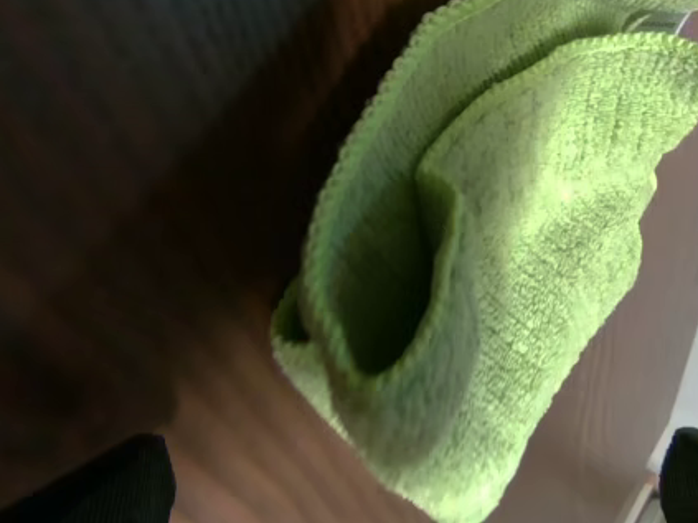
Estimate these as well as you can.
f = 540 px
[request] quick q: the spot at pixel (42,75) under 34 millimetres from the cam?
[reply] no
[request] For this image, determine the depth of the spot at pixel (271,230). Answer in mm.
[reply] about 114 millimetres
[request] depth from camera for the spot at pixel (98,296)
Answer in mm.
[reply] about 94 millimetres
[request] Can you tell me whether the spot at pixel (695,302) or the spot at pixel (68,426) is closer to the camera?
[reply] the spot at pixel (68,426)
